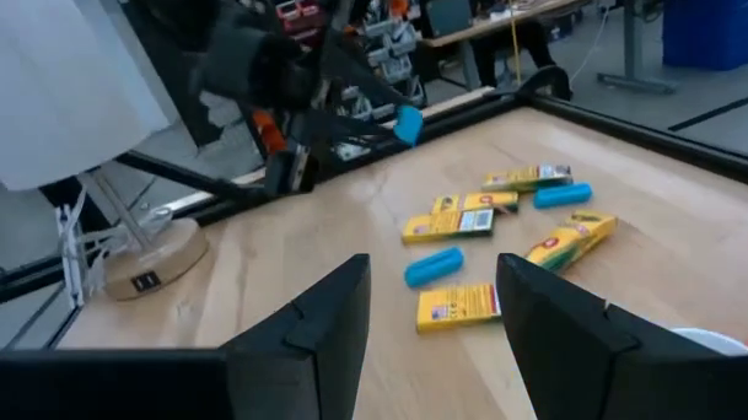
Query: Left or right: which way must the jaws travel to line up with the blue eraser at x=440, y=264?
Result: right
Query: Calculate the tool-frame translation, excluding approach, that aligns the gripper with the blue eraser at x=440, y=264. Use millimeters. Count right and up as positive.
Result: 31, -128
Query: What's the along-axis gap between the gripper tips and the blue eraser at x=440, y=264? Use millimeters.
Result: 229
